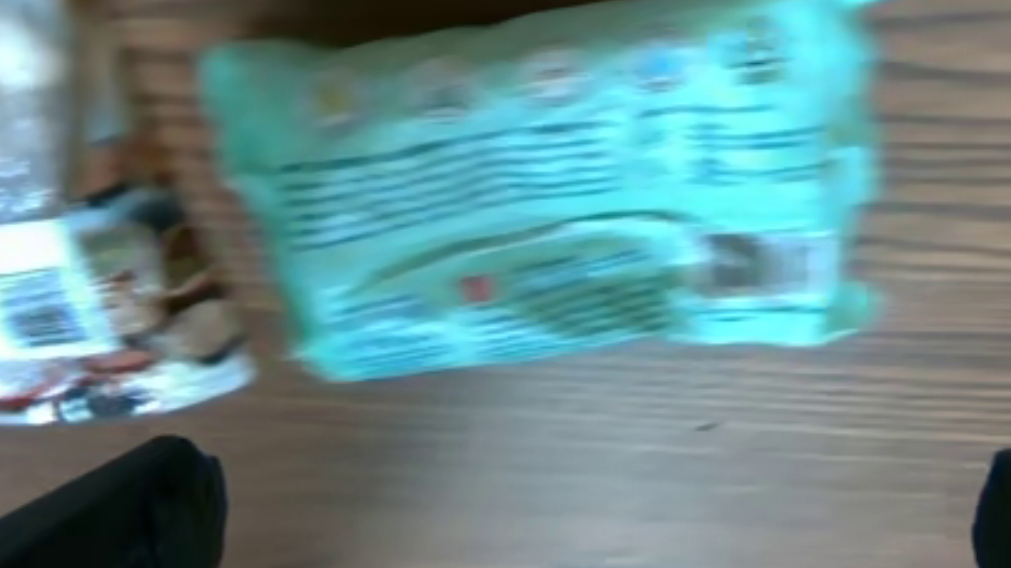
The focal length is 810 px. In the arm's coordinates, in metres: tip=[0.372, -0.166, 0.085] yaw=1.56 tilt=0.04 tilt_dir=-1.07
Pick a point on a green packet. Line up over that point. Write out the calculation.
Green packet: at (564, 183)
Where the gripper would land: (600, 211)
Offset right in the picture ≈ -0.007 m
Offset up in the picture ≈ 0.006 m
Picture right, in the arm's axes = (cos(yaw), sin(yaw)) = (cos(1.56), sin(1.56)) = (0.011, 1.000)
Picture up, in the arm's axes = (-sin(yaw), cos(yaw)) = (-1.000, 0.011)
Move = offset right × picture right + offset up × picture up = -0.007 × (0.011, 1.000) + 0.006 × (-1.000, 0.011) = (-0.006, -0.007) m
New position = tip + move = (0.372, -0.166) + (-0.006, -0.007) = (0.366, -0.173) m
Distance to move = √((-0.006)² + (-0.007)²) = 0.009 m
Lined up before the move (within 0.02 m)? 0.009 < 0.02, so yes
